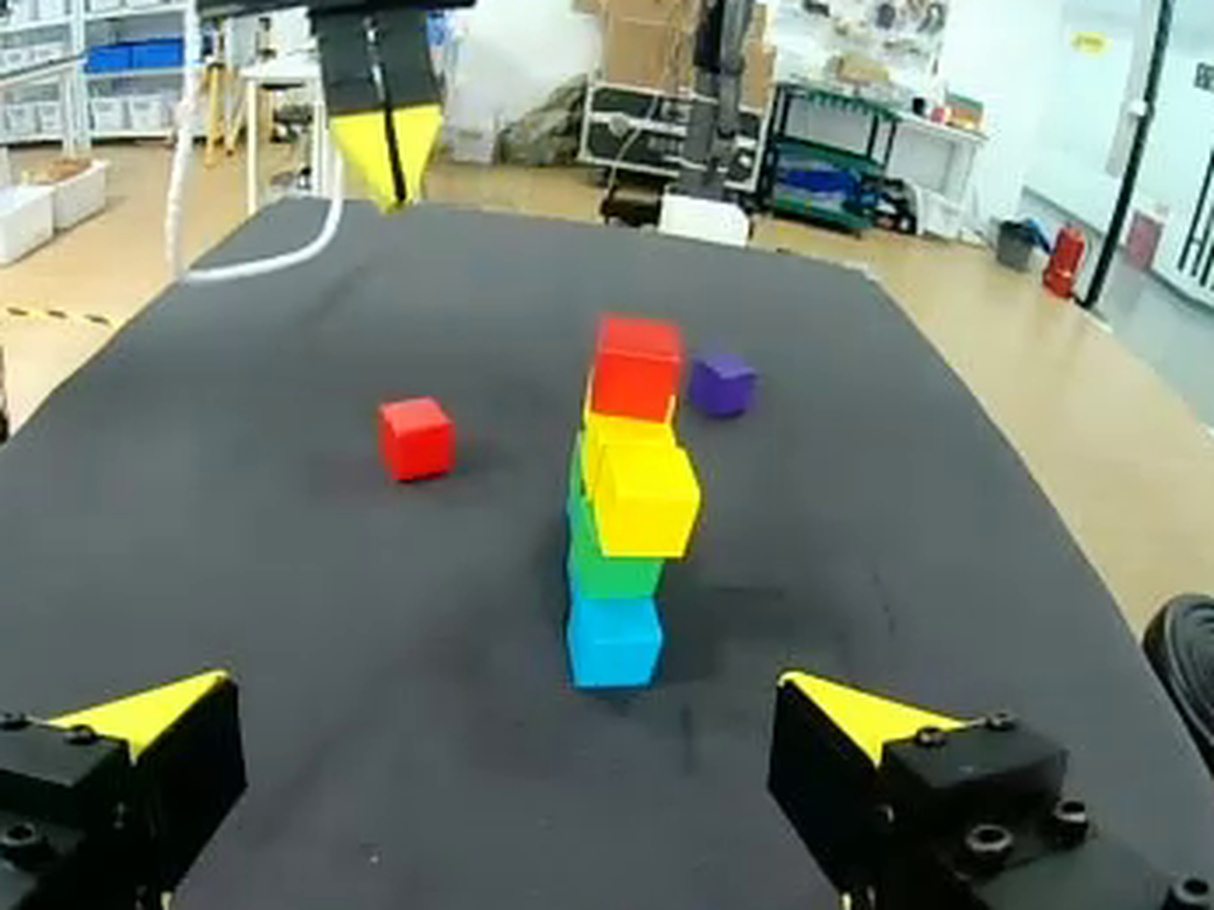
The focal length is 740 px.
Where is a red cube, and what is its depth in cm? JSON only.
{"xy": [638, 355], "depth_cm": 27.4}
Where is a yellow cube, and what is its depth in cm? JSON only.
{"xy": [645, 502], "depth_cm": 25.3}
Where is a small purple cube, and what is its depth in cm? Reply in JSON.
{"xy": [725, 383], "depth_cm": 46.0}
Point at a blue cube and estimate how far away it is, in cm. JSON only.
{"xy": [617, 642], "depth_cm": 27.3}
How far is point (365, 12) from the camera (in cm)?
25.9
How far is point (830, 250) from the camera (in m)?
3.434
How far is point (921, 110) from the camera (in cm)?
395.1
